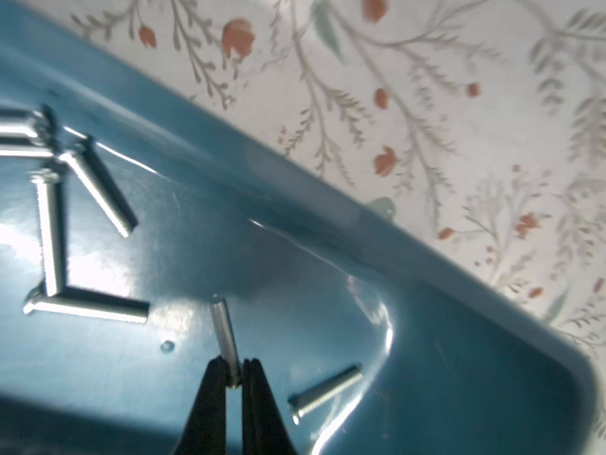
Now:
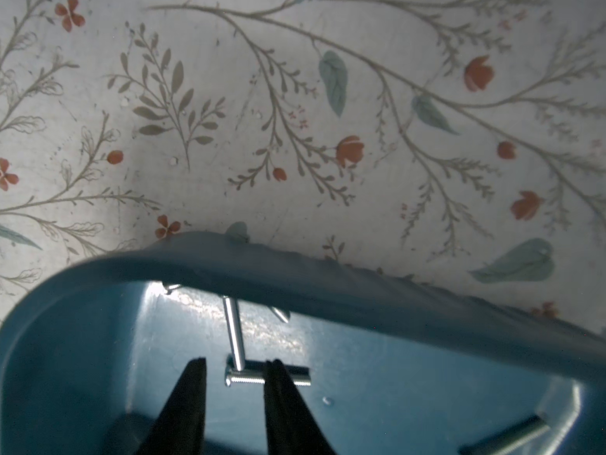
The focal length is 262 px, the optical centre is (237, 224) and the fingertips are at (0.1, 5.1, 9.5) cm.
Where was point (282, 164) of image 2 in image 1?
[153, 24]
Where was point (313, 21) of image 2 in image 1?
out of view
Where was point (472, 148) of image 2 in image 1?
[355, 84]
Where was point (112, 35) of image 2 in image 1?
out of view
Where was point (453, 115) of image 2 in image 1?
[345, 40]
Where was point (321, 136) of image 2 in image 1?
[208, 5]
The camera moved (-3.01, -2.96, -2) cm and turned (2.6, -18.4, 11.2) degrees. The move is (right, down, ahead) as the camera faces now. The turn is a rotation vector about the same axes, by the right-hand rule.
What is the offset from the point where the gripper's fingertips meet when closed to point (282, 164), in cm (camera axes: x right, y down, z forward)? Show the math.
Same point in image 1: (153, 24)
Lens distortion: small
With the camera's turn undone = (153, 24) rotated by (-2.6, 18.4, -11.2) degrees = (208, 65)
Parallax in y = 65 - 164 = -99 px
Pixels from centre = 65 - 224 = -159 px
Depth = (focal length * move down - pixels from centre * move ahead) / parallax = (262 * (-2.96) - (-159) * (-2)) / (-99) = (-775.52 - 318) / (-99) = -1093.52 / (-99) = 11.0 cm
Right of the camera: about 1.9 cm
Down from the camera: about -2.3 cm
Offset = (right, down, depth) - fingertips = (1.9, -2.3, 11.0) - (0.1, 5.1, 9.5) = (1.8, -7.4, 1.5) cm
If I closed now, would that point be between the fingertips? no
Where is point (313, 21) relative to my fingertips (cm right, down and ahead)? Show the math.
Same point in image 1: out of view, so can't triangulate
Depth: about 10.3 cm
Right of the camera: about 3.0 cm
Down from the camera: about -7.5 cm
Offset = (right, down, depth) - fingertips = (3.0, -7.5, 10.3) - (0.1, 5.1, 9.5) = (2.9, -12.6, 0.8) cm
If I closed now, would that point be between the fingertips? no
